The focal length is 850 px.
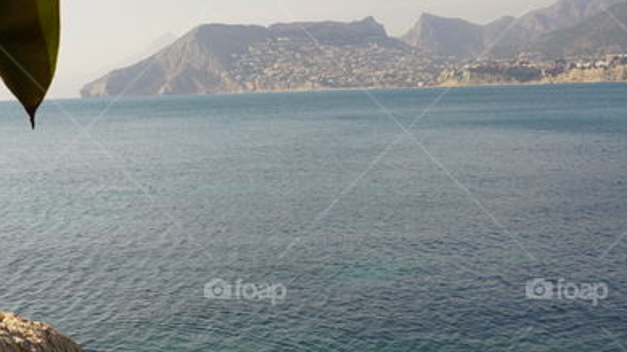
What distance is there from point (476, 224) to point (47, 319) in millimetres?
19865

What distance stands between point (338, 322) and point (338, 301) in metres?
2.11

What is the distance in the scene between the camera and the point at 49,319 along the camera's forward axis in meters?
21.8

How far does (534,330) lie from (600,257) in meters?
9.11

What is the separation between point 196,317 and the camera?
2259 cm

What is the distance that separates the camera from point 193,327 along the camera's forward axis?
21703mm

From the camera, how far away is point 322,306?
77.8 feet

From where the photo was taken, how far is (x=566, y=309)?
23.3 m

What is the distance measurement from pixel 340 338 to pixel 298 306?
3.18 m

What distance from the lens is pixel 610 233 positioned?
111ft

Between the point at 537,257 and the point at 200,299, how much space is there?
12.0 metres

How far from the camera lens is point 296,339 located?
20.6 meters

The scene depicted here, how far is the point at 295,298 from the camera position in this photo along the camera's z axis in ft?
80.9

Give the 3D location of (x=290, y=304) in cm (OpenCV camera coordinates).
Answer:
(-69, 368, 2396)

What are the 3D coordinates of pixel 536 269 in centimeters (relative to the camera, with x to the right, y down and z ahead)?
(703, 305, 2803)

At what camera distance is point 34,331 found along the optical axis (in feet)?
47.5

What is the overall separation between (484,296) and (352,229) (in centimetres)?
1153

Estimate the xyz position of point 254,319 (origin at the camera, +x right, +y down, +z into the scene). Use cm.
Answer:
(-160, 387, 2257)
